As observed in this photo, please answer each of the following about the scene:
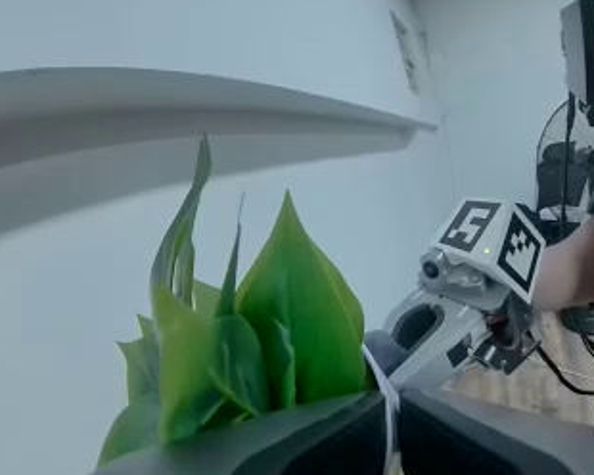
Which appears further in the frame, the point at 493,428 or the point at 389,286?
the point at 389,286

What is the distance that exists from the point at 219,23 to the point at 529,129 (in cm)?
235.1

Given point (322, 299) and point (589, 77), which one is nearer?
point (322, 299)

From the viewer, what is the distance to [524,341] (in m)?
0.210

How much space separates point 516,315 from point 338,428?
195mm

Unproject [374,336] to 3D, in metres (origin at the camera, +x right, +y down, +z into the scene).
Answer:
(0.059, 0.080, 0.217)

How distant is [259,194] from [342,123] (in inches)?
24.13

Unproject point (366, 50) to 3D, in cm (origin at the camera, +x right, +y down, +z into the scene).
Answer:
(25.0, -79.3, 108.8)

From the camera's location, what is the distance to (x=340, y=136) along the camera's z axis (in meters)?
1.166

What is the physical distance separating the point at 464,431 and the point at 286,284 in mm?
78

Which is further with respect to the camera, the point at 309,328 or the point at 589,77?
the point at 589,77

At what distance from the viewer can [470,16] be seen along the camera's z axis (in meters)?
1.747

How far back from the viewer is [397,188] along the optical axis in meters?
1.635

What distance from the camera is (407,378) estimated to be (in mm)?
180

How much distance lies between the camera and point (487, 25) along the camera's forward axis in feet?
5.536

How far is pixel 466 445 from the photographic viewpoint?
0.180 feet

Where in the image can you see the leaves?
(244, 332)

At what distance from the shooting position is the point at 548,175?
170.9 cm
